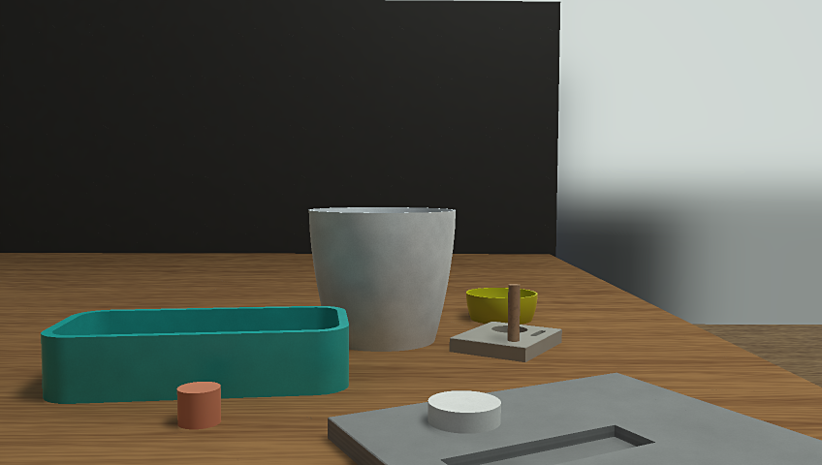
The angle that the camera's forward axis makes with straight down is 86 degrees.
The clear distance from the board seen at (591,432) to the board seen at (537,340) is 8.4 centimetres.
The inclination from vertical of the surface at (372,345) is 14 degrees.
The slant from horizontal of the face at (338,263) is 83 degrees.
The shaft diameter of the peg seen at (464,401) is 3.8 centimetres.
